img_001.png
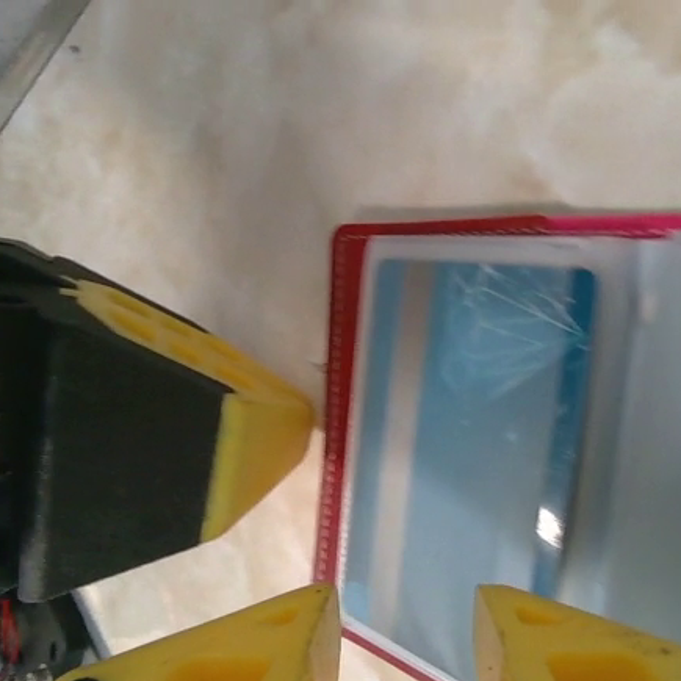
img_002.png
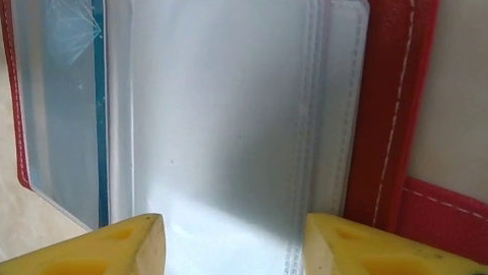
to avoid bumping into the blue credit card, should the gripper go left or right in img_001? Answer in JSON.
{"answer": "left"}
